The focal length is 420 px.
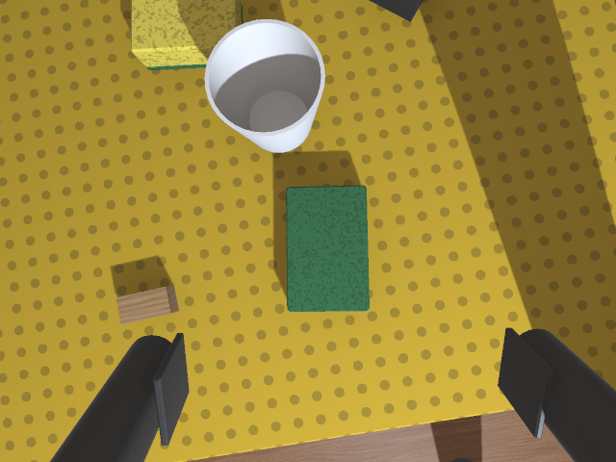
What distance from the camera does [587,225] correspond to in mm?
376

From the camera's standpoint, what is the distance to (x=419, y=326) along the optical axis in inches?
14.81

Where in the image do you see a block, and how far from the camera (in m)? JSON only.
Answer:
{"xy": [147, 304], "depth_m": 0.368}

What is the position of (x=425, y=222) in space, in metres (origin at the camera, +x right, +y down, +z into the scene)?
(0.107, -0.007, 0.383)

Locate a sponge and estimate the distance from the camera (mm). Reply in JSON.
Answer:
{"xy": [327, 248], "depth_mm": 360}

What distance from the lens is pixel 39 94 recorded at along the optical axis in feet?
1.346

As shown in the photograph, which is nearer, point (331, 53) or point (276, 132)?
point (276, 132)

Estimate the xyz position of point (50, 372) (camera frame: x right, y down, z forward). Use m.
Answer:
(-0.238, 0.131, 0.388)

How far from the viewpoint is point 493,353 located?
14.62 inches

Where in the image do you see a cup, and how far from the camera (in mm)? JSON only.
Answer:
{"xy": [267, 83], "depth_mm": 381}

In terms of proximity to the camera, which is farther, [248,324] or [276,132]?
[248,324]

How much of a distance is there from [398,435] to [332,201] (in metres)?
0.826

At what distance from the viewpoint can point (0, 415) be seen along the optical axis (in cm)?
38.7

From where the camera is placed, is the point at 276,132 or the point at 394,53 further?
the point at 394,53

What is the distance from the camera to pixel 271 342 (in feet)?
1.250

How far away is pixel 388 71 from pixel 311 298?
223 mm

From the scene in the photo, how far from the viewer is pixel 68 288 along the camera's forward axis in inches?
15.50

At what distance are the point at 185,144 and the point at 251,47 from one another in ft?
0.387

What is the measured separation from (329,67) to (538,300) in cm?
28.5

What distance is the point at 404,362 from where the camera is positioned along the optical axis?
0.374 m
